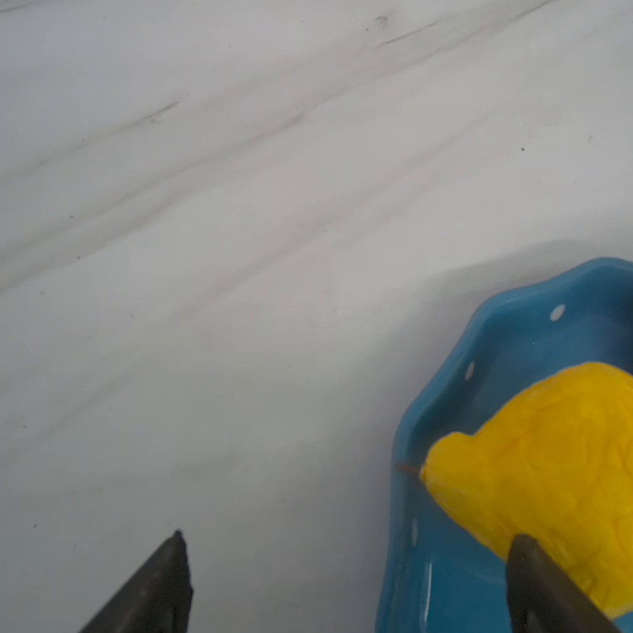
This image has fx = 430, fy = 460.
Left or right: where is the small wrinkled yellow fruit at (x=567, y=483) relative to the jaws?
Right.
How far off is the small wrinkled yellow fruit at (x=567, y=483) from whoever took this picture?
About 9 cm.
